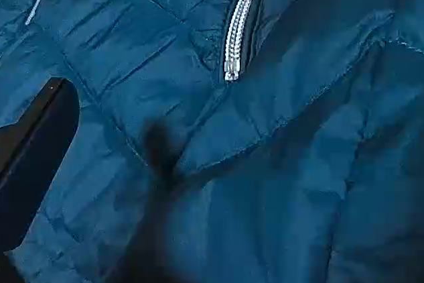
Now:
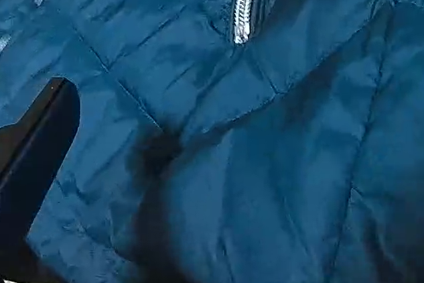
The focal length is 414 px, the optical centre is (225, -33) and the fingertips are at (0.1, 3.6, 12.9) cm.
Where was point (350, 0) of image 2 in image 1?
[340, 39]
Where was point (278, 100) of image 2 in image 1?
[262, 144]
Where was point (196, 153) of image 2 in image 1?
[183, 195]
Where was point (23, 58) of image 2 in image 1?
[13, 81]
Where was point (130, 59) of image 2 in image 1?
[119, 91]
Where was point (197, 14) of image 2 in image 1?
[187, 46]
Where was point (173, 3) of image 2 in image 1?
[163, 32]
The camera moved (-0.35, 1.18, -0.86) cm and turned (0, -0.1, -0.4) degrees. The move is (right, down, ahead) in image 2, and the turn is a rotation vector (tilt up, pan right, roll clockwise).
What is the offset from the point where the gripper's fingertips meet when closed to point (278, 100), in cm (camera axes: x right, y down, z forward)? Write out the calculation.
In image 1: (262, 144)
Lens distortion: too large to triangulate
Depth ≈ 11.0 cm
Right of the camera ≈ 1.5 cm
Down from the camera ≈ 3.7 cm
From the fingertips = (right, down, depth) − fingertips = (1.5, 3.7, 11.0) − (0.1, 3.6, 12.9) = (1.4, 0.1, -1.9) cm
Between the fingers? yes
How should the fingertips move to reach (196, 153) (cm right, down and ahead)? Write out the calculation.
In image 1: (183, 195)
Lens distortion: too large to triangulate
Depth ≈ 11.1 cm
Right of the camera ≈ -0.8 cm
Down from the camera ≈ 5.4 cm
From the fingertips = (right, down, depth) − fingertips = (-0.8, 5.4, 11.1) − (0.1, 3.6, 12.9) = (-0.9, 1.8, -1.8) cm
Between the fingers? maybe
